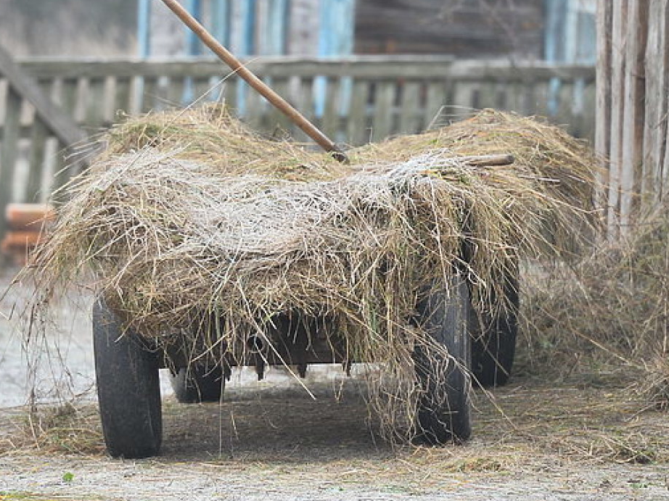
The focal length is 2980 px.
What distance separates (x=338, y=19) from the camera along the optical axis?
90.8ft

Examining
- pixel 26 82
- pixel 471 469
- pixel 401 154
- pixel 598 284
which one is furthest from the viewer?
pixel 26 82

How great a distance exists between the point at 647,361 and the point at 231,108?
115 inches

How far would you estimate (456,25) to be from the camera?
92.8ft

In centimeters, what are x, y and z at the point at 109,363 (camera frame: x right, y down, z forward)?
(-82, 41, 1081)

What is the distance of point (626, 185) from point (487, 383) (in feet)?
5.56

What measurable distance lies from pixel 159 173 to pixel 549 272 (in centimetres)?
275

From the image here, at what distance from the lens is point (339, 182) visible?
36.4ft

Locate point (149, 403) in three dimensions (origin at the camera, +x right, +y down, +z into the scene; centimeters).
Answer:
(-68, 57, 1104)

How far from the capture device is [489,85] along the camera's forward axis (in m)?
24.1

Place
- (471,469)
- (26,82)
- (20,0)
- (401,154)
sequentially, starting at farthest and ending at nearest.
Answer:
(20,0) > (26,82) > (401,154) > (471,469)

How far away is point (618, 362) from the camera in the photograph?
14374 millimetres

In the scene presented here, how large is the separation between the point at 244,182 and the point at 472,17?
673 inches

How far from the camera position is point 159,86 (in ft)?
78.9

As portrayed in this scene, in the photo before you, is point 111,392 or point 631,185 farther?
point 631,185

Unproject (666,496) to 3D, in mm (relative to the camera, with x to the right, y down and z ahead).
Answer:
(1070, 793, 9629)

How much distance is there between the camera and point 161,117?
43.1ft

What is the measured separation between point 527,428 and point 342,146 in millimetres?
1749

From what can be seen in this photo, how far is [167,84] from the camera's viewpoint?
2386cm

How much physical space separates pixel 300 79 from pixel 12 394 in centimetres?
944

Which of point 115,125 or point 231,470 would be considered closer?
point 231,470

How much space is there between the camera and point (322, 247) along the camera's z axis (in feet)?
34.1

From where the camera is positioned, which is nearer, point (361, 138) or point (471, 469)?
point (471, 469)
